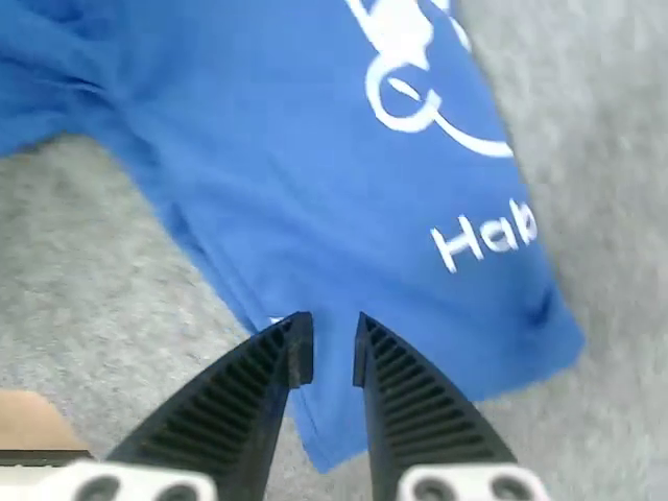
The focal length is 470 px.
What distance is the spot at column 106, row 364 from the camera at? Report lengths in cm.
around 23.1 cm
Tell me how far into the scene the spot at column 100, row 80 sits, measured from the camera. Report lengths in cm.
around 18.7 cm
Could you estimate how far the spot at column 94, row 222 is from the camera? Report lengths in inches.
around 8.2 in
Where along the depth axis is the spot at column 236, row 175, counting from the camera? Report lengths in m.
around 0.197 m
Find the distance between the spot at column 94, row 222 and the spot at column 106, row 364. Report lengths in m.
around 0.072 m
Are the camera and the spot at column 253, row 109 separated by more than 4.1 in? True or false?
true
